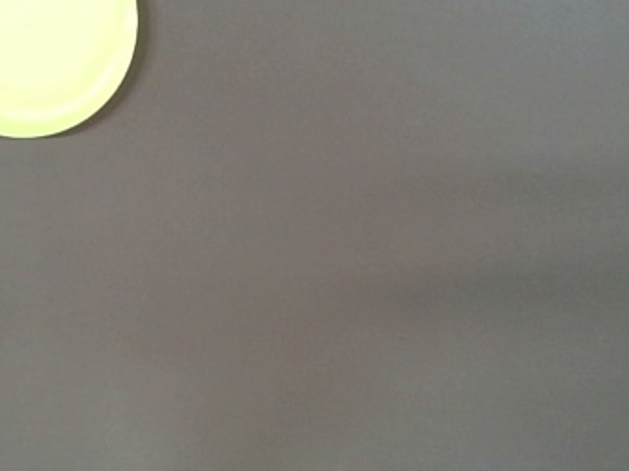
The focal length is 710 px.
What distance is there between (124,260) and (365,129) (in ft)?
0.76

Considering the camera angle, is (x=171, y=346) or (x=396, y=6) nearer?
(x=396, y=6)

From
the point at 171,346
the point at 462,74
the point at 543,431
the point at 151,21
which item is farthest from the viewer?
the point at 543,431

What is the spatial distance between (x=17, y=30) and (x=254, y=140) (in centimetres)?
20.6

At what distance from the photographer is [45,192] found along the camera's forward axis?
22.61 inches

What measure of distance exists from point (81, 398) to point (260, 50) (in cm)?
35.0

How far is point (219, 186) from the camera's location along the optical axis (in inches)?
23.31

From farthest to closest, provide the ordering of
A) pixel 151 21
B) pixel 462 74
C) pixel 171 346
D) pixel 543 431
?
pixel 543 431, pixel 171 346, pixel 462 74, pixel 151 21

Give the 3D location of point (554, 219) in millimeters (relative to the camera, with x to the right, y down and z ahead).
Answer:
(203, -14, 639)

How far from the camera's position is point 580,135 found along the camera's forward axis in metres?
0.62

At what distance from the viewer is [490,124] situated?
0.60 meters

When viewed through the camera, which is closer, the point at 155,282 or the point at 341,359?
the point at 155,282

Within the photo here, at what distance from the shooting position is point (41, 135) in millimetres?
546

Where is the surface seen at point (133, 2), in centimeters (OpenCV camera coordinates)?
(-13.8, -17.7, 52.6)

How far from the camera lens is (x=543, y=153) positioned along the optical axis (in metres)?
0.62

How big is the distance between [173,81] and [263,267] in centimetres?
17.6

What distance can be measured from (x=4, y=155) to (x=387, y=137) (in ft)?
1.04

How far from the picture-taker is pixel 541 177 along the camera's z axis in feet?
2.05

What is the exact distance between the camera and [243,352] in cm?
64.1

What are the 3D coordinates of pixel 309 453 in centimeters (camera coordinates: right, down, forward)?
(-0.6, 20.8, 68.3)

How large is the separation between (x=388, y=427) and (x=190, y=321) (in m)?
0.22

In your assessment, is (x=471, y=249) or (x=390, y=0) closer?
(x=390, y=0)

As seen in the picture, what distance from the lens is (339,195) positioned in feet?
1.99
